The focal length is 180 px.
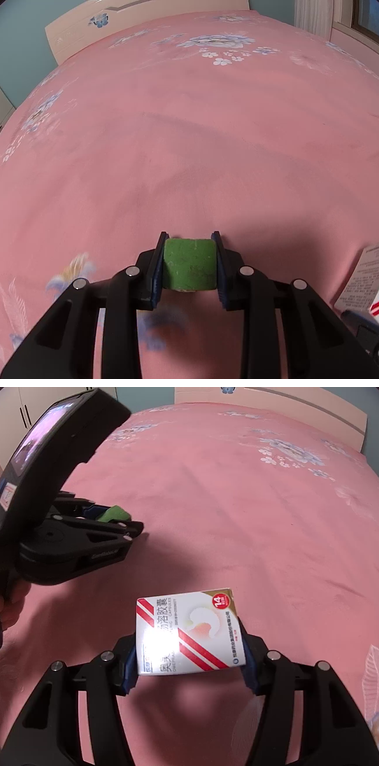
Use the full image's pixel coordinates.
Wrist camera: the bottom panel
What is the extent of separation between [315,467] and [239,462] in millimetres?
242

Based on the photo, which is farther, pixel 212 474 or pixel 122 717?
pixel 212 474

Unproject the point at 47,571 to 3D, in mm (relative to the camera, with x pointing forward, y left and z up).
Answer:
(69, 71, 3)

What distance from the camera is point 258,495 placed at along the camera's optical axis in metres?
0.227

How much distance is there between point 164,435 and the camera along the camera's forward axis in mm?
410

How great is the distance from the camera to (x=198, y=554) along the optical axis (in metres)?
0.176

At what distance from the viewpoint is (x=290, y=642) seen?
4.98 inches

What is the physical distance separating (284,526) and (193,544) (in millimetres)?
117

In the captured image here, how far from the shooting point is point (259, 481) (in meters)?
0.248

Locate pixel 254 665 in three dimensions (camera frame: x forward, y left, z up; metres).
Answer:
(0.068, -0.028, -0.039)

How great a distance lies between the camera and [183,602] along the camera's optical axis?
3.64 inches

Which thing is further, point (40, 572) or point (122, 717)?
point (122, 717)

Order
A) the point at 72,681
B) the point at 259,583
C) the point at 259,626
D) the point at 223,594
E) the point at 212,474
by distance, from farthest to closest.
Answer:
the point at 212,474 → the point at 259,583 → the point at 259,626 → the point at 223,594 → the point at 72,681

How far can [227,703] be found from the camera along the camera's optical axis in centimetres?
10.7

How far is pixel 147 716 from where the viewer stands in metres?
0.104

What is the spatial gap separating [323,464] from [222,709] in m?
0.619

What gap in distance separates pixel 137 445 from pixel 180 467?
0.223 meters

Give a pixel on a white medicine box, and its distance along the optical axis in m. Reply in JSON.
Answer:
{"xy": [188, 631], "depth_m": 0.085}
